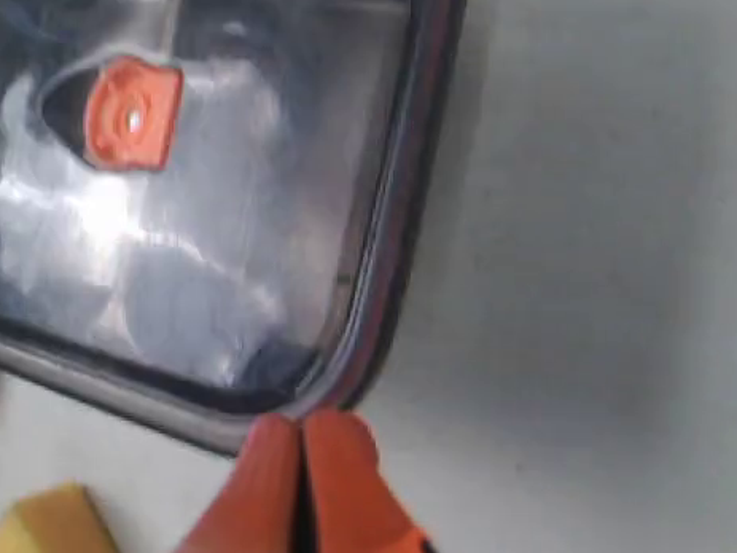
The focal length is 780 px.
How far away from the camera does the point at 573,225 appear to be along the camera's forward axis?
234 millimetres

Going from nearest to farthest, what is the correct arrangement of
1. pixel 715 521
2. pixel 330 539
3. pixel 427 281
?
pixel 330 539
pixel 715 521
pixel 427 281

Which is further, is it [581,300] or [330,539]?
[581,300]

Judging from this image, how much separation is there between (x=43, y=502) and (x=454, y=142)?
0.20 m

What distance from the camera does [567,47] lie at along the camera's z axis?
23.7 cm

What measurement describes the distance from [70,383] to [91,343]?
20 mm

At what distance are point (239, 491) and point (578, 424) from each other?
160 millimetres

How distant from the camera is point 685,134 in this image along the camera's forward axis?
22.3cm

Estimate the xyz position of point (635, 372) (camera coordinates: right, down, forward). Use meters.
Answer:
(0.074, 0.026, 0.225)

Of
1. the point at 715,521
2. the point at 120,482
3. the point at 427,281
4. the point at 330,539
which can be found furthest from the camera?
the point at 120,482

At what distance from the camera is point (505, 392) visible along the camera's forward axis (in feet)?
0.79

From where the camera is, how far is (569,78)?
9.29 inches

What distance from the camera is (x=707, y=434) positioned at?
21.7 cm

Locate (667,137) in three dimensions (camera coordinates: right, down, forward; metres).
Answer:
(0.082, -0.038, 0.224)

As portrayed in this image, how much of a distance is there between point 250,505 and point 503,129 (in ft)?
0.59

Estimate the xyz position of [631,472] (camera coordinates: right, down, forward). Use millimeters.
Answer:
(72, 54, 224)

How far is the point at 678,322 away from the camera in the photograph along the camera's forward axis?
0.725ft

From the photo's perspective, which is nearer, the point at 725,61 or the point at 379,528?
the point at 379,528

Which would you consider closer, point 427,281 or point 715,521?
point 715,521

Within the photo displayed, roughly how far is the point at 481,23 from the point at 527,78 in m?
0.02

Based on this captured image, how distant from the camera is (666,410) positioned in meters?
0.22

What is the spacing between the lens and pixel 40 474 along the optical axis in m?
0.32

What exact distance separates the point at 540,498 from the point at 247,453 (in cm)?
15.5
